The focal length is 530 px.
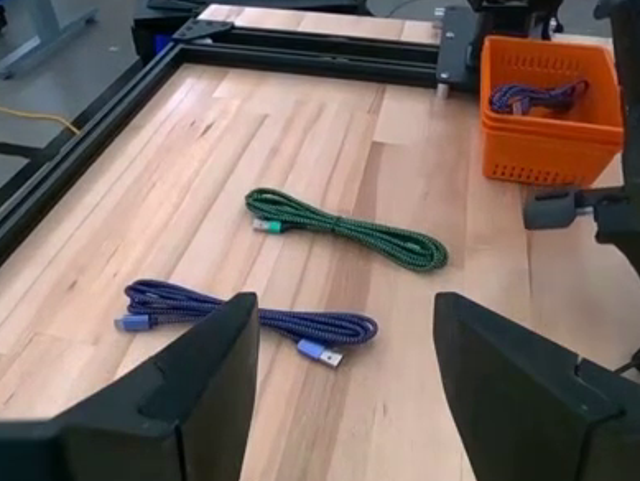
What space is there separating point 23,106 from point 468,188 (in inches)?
95.77

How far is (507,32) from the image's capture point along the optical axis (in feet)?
1.791

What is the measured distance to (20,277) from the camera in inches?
15.31

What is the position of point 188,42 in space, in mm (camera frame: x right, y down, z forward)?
(-162, -244, 643)

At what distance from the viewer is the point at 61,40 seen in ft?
9.254

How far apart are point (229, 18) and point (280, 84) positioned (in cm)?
20.9

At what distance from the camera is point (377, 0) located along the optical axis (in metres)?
3.172

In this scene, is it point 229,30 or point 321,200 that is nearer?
point 321,200

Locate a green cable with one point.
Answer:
[346,229]

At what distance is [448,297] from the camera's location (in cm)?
10.3

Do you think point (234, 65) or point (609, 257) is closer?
point (609, 257)

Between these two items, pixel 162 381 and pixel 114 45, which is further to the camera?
pixel 114 45

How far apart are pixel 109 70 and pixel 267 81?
2322mm

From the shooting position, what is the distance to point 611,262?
1.336ft

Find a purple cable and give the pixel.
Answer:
[540, 94]

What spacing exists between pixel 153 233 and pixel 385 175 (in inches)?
8.19

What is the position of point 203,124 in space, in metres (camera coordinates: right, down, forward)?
(-0.120, -0.119, 0.539)

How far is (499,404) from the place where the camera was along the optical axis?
3.14 inches

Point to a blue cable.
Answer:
(321, 326)

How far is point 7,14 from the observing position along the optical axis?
3.059 metres
